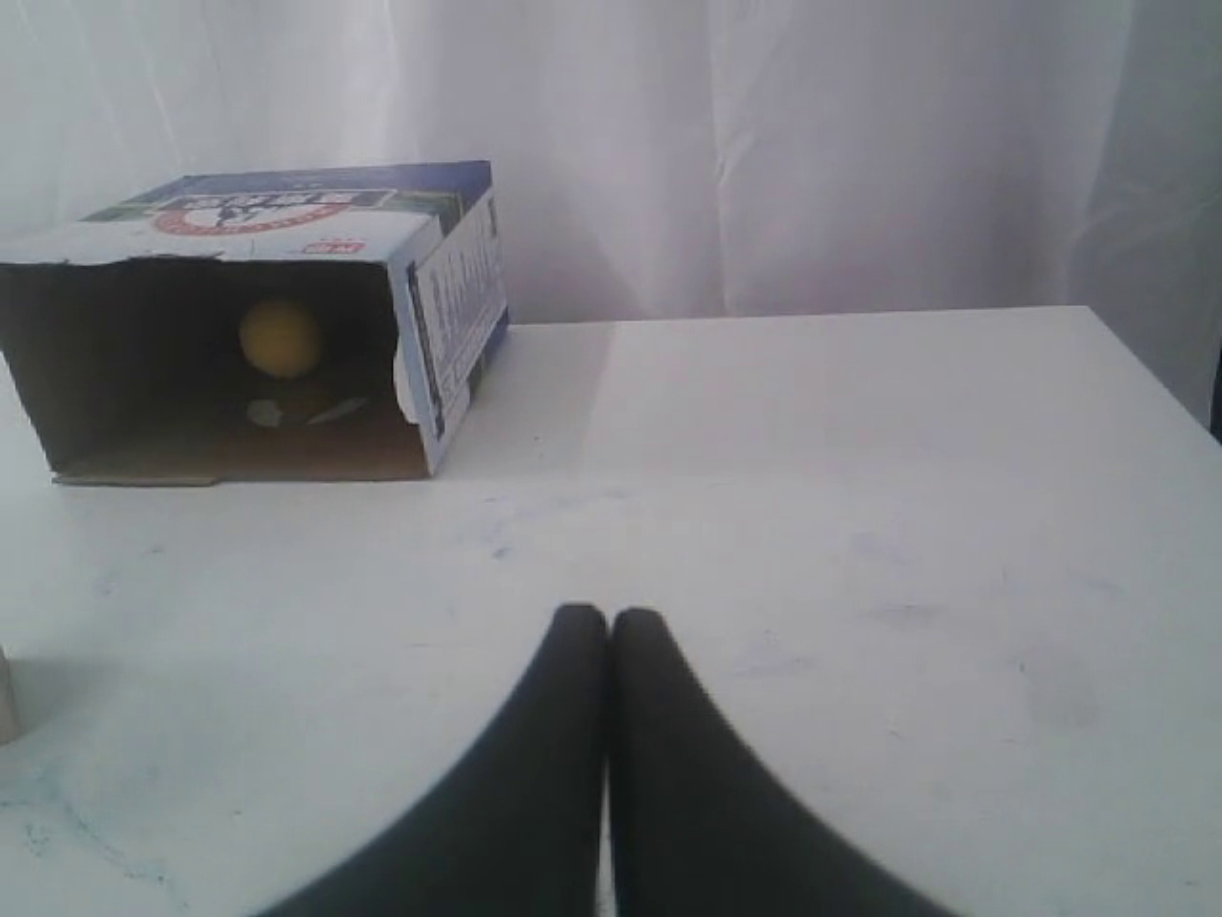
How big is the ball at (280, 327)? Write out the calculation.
Real span ≈ 5.5 cm
Opposite edges: (280, 298), (280, 377)
Span in pixels = 377 − 298 = 79 px
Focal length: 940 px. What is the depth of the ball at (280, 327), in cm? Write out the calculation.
Distance from the camera = focal length × real span / span in pixels = 940 × 5.5 / 79 = 65.4 cm
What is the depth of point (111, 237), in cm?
54.7
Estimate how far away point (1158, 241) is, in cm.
75.3
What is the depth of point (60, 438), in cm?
56.9
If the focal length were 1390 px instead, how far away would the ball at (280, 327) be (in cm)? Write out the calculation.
Distance from the camera = focal length × real span / span in pixels = 1390 × 5.5 / 79 = 96.8 cm
